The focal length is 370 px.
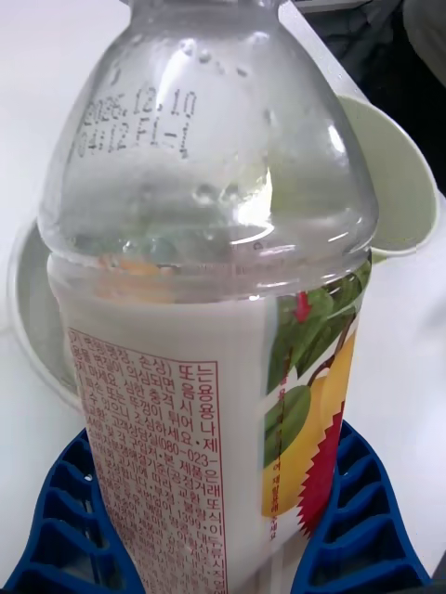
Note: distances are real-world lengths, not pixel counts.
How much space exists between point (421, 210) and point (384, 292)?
230 millimetres

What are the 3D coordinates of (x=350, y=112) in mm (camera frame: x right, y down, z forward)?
(155, -224, 435)

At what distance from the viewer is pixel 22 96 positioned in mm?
502

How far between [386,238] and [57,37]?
573mm

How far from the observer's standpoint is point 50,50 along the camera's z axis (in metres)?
0.543

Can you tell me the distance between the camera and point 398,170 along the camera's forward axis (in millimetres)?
461

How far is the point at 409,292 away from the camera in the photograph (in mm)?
662

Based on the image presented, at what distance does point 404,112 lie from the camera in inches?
33.17

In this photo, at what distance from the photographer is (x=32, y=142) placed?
48.8 cm

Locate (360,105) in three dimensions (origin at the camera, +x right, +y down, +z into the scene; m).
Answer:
(0.163, -0.229, 0.427)

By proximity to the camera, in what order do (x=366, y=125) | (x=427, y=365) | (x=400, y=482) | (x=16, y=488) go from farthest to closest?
(x=427, y=365), (x=400, y=482), (x=366, y=125), (x=16, y=488)

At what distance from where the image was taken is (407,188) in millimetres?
457

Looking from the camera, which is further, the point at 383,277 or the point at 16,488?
the point at 383,277

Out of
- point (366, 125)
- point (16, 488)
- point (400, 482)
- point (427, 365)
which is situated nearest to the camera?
point (16, 488)

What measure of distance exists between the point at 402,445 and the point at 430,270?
1.127 feet

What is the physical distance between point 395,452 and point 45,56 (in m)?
0.787

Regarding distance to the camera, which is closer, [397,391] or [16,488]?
[16,488]

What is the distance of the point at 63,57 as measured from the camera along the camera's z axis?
0.548 meters

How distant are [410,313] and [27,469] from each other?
0.617 m

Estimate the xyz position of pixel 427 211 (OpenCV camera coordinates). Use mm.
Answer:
(246, -105, 433)

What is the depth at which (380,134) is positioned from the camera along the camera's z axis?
1.480 feet

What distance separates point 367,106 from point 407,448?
0.483 m

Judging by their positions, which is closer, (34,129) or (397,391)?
(34,129)
